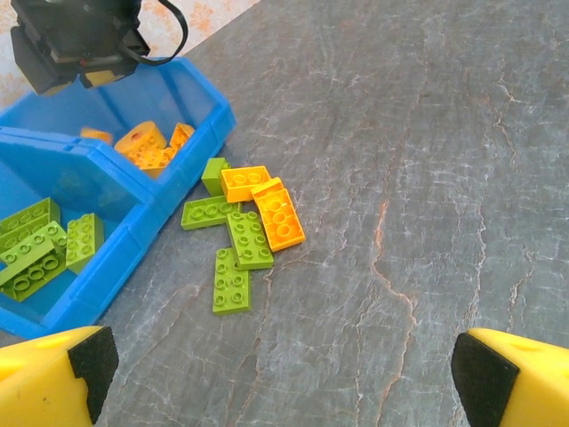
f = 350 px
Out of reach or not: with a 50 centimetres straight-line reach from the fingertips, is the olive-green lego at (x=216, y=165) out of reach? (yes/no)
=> no
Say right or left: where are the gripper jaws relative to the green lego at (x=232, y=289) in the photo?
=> right
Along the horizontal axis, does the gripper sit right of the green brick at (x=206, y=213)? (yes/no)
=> yes
